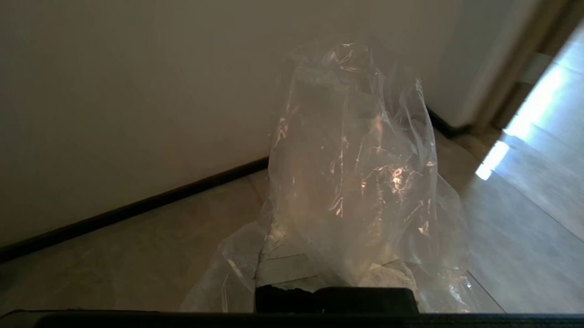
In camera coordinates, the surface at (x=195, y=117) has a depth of 29 inches.
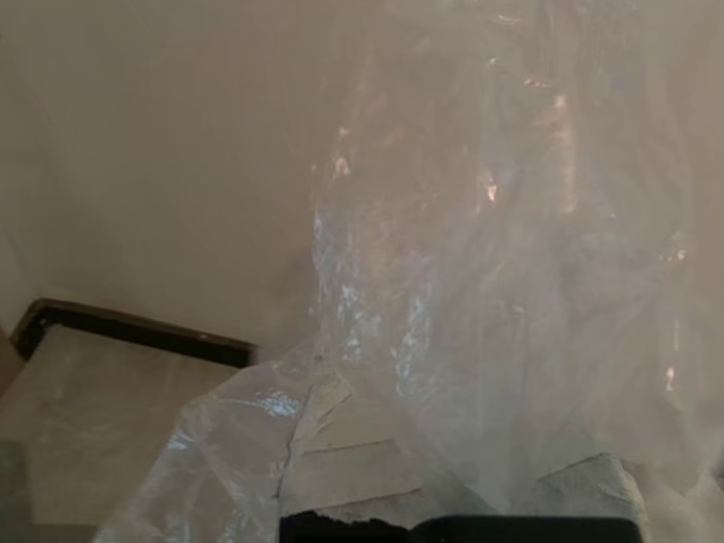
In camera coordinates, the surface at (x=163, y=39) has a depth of 20 inches.
